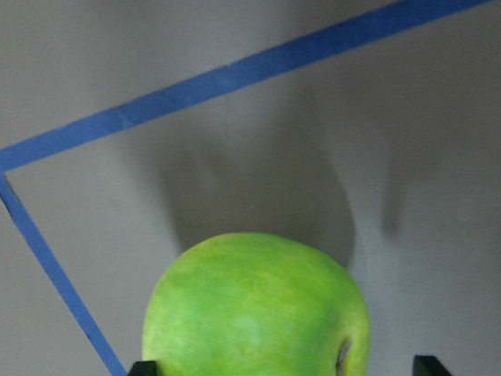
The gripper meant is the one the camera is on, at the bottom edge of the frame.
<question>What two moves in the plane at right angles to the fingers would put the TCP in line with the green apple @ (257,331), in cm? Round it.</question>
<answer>left: 1 centimeter; up: 2 centimeters</answer>
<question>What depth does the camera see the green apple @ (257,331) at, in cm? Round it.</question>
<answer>13 centimeters</answer>
